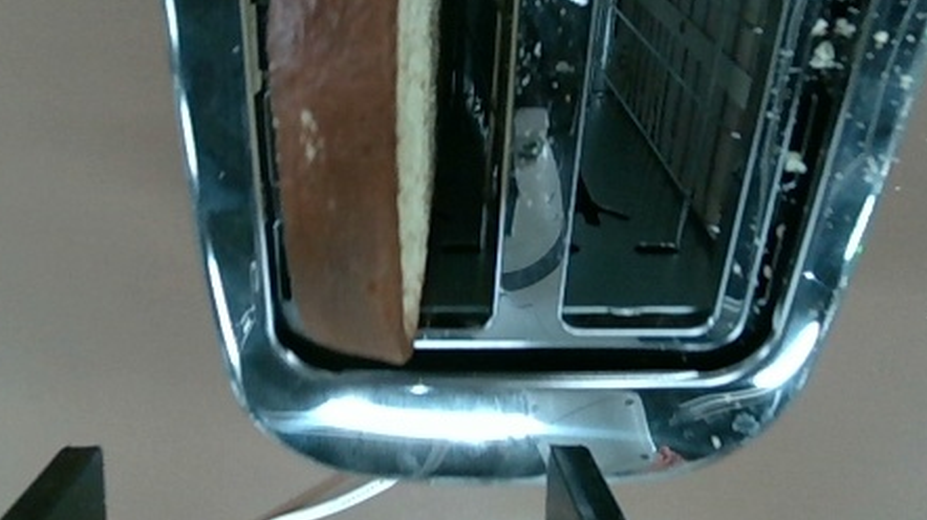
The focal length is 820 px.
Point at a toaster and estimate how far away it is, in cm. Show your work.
Position in the image: (537, 72)
Endpoints: (170, 66), (917, 66)
Size in the image = 917 - 170 = 747 px
Real size ≈ 14.8 cm
Depth = focal length × real size / size in the image = 820 × 14.8 / 747 = 16.2 cm
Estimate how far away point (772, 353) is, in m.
0.192
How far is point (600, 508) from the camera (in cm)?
12.6
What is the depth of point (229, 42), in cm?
15.7
